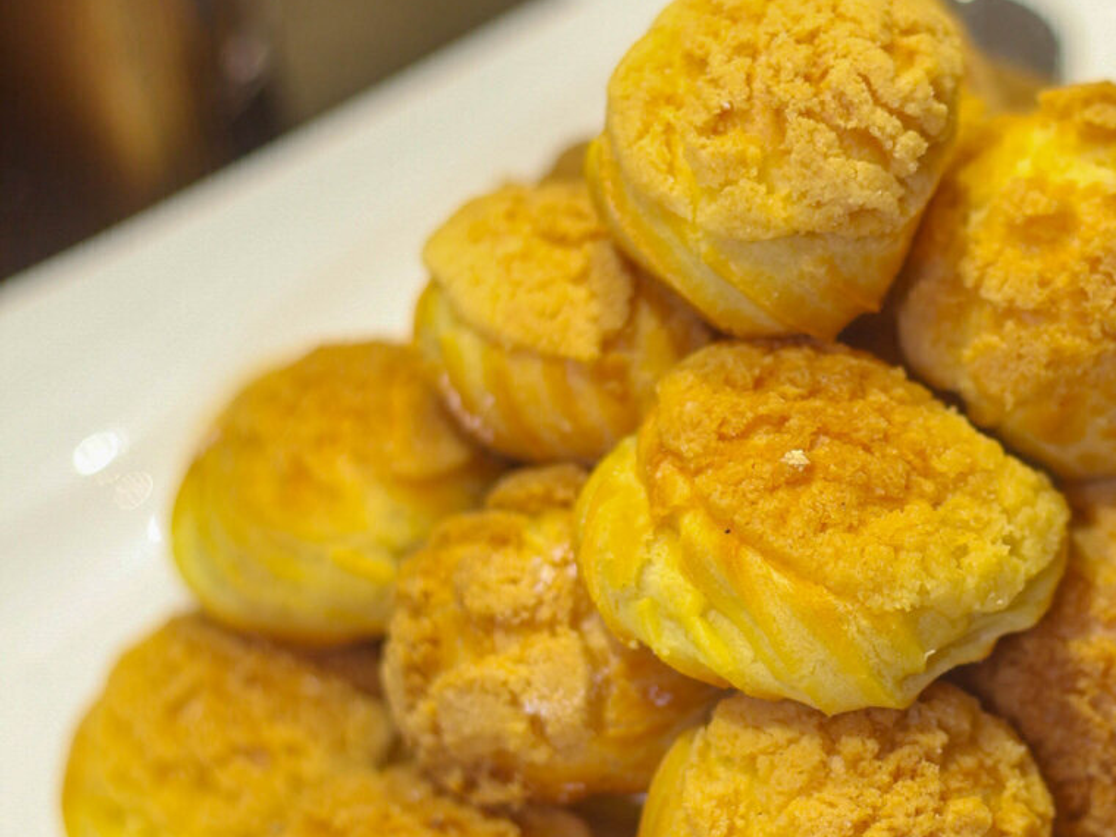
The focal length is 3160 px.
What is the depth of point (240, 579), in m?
0.438
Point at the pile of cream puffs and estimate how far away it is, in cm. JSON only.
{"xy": [853, 670], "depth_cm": 37.9}
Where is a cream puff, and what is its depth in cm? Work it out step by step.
Position in the image: (817, 530)
Opposite edges: (585, 499), (1063, 557)
Size in the image = √((1063 − 585)² + (557 − 499)²) = 482 px
Actual size ≈ 5.8 cm
Distance from the camera = focal length × actual size ÷ size in the image = 3160 × 5.8 ÷ 482 = 38.0 cm
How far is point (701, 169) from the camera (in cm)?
38.5
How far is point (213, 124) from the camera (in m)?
0.659
